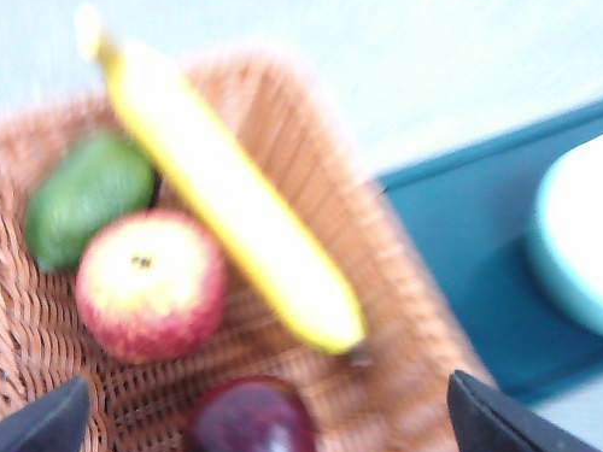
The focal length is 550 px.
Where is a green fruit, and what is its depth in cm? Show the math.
Position in the image: (105, 178)
Edges: (28, 244), (140, 151)
Size in pixels = √((140 − 28)² + (244 − 151)²) = 146 px
Actual size ≈ 7.7 cm
Depth = focal length × actual size ÷ size in pixels = 550 × 7.7 ÷ 146 = 29.0 cm
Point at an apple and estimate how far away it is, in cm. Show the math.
Position in the image: (153, 271)
Edges: (76, 296), (226, 274)
Size in pixels = √((226 − 76)² + (296 − 274)²) = 152 px
Actual size ≈ 6.9 cm
Depth = focal length × actual size ÷ size in pixels = 550 × 6.9 ÷ 152 = 25.0 cm
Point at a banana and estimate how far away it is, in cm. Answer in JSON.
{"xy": [158, 106], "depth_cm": 28.2}
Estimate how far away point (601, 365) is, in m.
0.305
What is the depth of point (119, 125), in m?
0.312
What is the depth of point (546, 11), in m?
0.443
